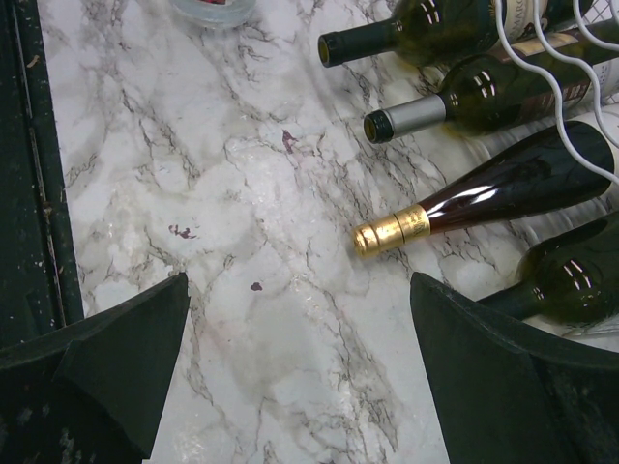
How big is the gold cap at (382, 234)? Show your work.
Actual span ≈ 6.6 cm
Edge pixels: (354, 246), (428, 217)
Span in pixels = sqrt((428 - 354)^2 + (246 - 217)^2) = 79 px
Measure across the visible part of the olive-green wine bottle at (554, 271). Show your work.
Actual span ≈ 6.7 cm
Edge pixels: (542, 241), (575, 323)
Span in pixels = sqrt((575 - 542)^2 + (323 - 241)^2) = 88 px
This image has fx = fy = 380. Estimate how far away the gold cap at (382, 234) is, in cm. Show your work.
Distance from the camera = focal length * actual span / span in pixels = 380 * 6.6 / 79 = 31.7 cm
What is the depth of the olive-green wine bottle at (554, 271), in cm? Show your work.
Distance from the camera = focal length * actual span / span in pixels = 380 * 6.7 / 88 = 28.9 cm
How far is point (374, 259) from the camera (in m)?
0.343
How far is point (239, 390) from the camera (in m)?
0.299
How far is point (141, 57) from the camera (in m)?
0.390
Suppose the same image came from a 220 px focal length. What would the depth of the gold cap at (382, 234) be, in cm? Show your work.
Distance from the camera = focal length * actual span / span in pixels = 220 * 6.6 / 79 = 18.4 cm
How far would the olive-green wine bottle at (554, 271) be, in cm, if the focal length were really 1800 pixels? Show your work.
Distance from the camera = focal length * actual span / span in pixels = 1800 * 6.7 / 88 = 137.0 cm
